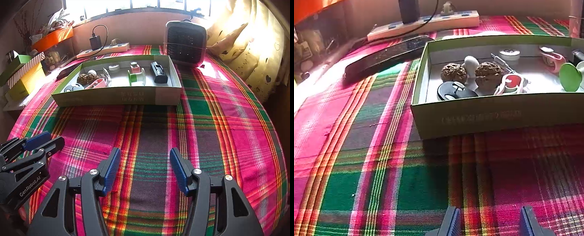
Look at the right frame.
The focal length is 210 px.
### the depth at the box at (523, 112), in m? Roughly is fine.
0.15 meters.

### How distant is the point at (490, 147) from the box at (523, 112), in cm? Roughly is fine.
4 centimeters.

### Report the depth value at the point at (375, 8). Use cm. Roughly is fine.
57 centimeters.

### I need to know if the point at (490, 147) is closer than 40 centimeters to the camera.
Yep.

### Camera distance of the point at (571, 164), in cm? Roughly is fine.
13 centimeters.

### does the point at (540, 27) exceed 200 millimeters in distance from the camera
Yep.

